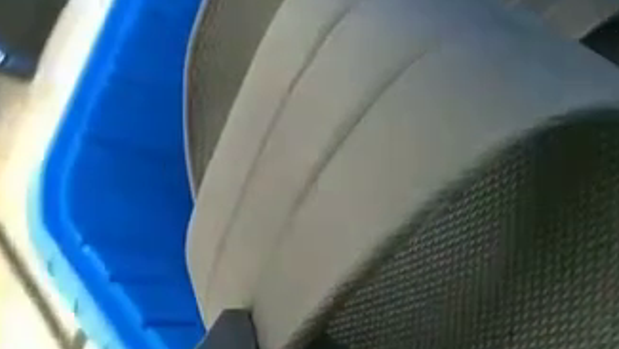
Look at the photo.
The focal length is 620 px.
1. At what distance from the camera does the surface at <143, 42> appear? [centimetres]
30.2 cm.
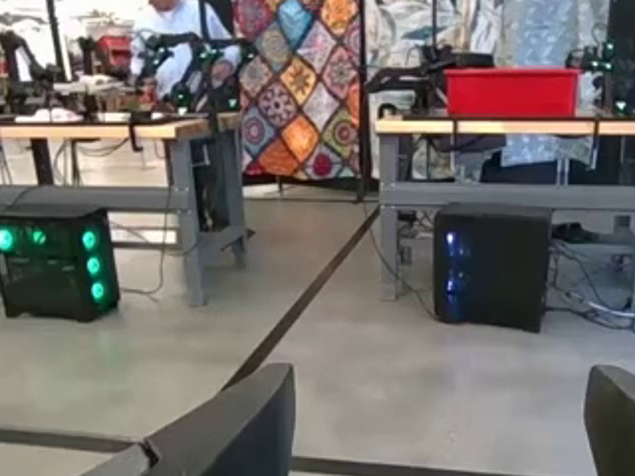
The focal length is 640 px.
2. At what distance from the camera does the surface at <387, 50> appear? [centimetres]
500.2 cm.
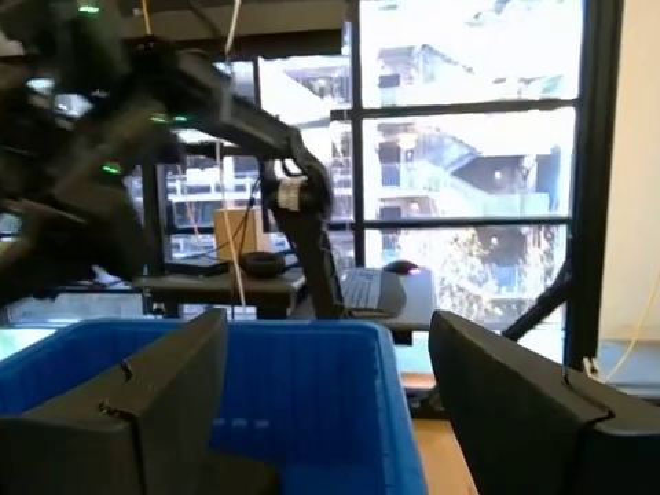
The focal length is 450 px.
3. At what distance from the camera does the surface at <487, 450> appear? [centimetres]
8.3 cm.
